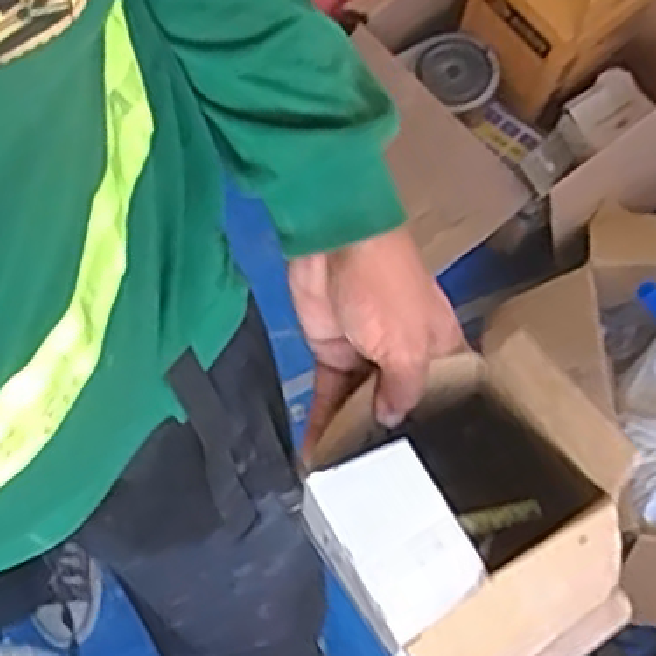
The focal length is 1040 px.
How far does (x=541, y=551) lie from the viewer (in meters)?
0.55

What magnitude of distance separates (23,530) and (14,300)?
0.23 meters

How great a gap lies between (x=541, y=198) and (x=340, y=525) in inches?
34.42

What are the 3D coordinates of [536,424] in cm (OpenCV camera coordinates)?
(11.1, 5.3, 57.2)

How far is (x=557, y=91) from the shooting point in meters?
1.48

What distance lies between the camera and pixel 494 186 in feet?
4.50

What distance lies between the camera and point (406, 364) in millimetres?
569

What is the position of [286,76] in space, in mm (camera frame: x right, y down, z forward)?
(-21, -121, 520)

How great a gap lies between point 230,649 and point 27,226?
1.685ft

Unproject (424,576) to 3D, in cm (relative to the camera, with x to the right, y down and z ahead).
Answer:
(4.8, 12.6, 52.4)

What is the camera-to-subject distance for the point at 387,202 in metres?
0.54

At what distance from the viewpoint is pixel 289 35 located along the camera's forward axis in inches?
20.29

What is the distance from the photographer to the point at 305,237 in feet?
1.82

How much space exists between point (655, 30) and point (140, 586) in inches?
44.11

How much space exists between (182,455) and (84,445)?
96 mm

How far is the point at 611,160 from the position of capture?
161.3 cm

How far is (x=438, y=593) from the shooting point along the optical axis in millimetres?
520
